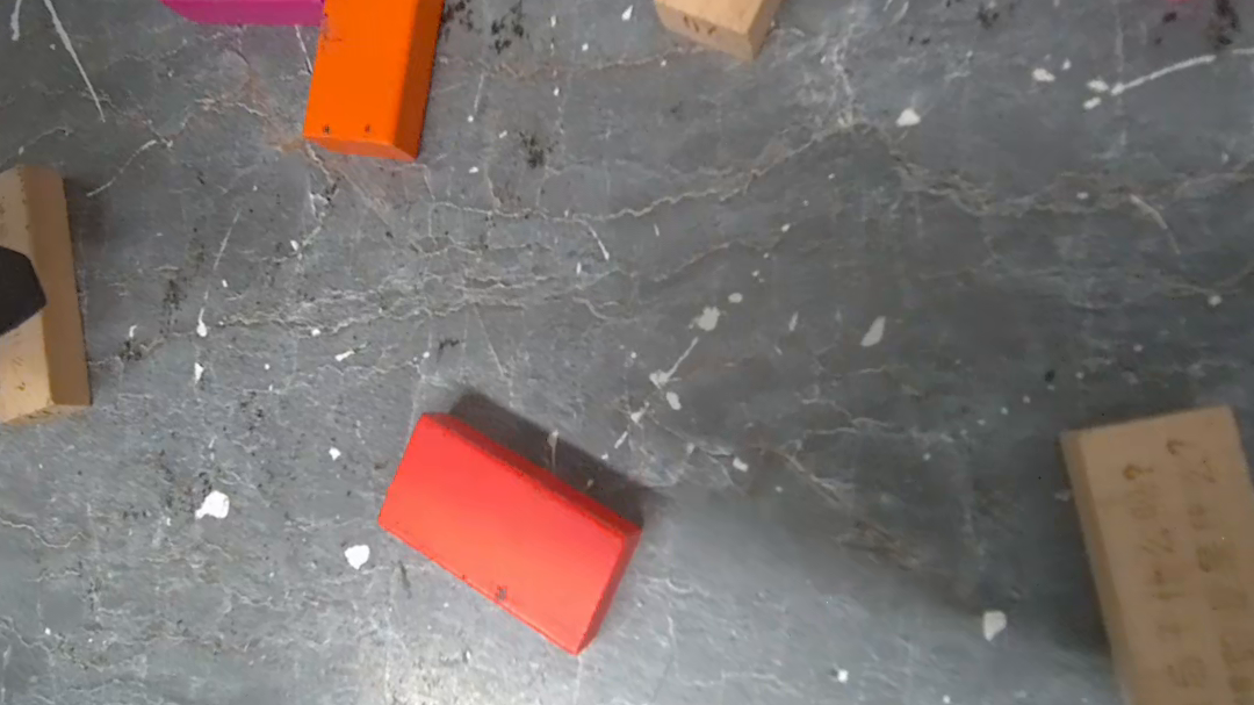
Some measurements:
Could you tell me whether the red block would fit into a gap 0.51 inches wide? Answer yes or no. No
